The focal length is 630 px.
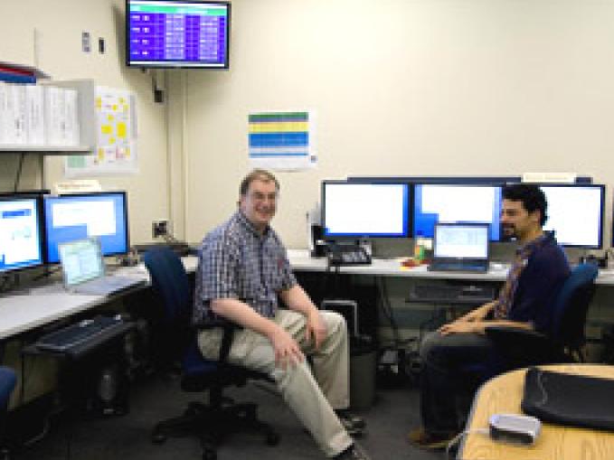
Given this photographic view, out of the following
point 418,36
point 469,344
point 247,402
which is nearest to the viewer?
point 469,344

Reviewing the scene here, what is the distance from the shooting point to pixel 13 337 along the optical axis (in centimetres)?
267

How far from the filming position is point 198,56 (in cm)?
395

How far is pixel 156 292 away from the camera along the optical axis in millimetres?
2607

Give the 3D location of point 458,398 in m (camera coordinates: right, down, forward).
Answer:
(0.74, 0.83, 3.11)

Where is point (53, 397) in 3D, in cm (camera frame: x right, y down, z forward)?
(-135, 89, 333)

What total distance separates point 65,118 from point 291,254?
1636mm

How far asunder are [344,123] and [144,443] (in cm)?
224

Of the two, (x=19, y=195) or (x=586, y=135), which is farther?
(x=586, y=135)

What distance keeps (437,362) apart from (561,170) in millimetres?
1610

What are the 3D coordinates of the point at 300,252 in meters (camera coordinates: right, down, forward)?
(-0.04, 0.15, 4.08)

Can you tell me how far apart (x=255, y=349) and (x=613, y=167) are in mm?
2374

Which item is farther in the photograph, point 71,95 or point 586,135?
point 586,135

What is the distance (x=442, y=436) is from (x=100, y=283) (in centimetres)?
171

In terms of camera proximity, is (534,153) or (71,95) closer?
(71,95)

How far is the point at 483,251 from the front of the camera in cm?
350

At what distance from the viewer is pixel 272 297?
9.45 feet

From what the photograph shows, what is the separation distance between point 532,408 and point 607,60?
2.81 meters

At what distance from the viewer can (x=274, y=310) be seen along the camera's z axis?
2.88 metres

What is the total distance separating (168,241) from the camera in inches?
162

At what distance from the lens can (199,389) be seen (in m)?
2.61

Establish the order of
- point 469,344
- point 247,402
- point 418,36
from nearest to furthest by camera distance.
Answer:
point 469,344
point 247,402
point 418,36

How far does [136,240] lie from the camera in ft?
13.0
